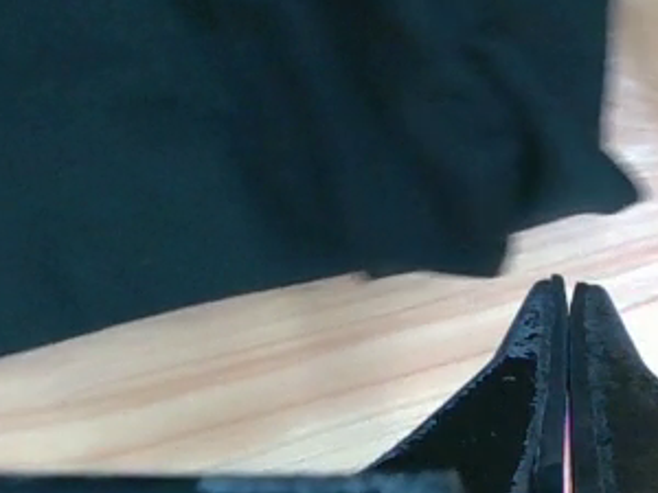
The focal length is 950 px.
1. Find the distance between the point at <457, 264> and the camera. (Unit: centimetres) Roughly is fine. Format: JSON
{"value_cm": 16}
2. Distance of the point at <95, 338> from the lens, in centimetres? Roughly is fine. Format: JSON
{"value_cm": 19}
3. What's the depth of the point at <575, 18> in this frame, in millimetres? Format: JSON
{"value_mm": 159}
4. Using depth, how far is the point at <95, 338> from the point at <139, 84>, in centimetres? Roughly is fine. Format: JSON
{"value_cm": 5}
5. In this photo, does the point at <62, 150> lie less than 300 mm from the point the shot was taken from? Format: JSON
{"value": true}
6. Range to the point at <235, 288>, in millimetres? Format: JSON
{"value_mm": 179}
